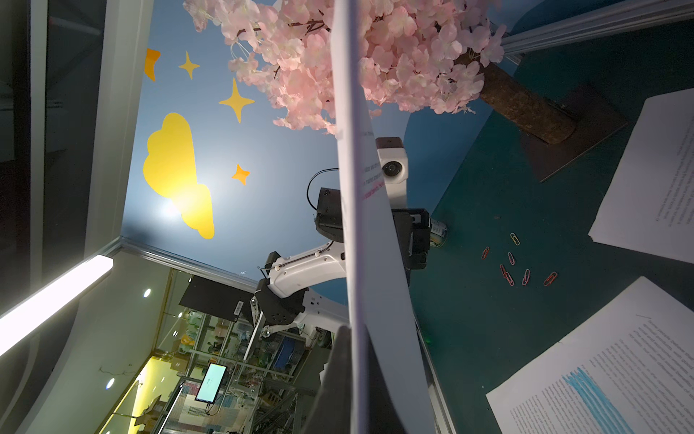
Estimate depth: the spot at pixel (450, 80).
38.8cm
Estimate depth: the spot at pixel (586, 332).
34.1cm
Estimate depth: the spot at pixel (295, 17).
33.5cm
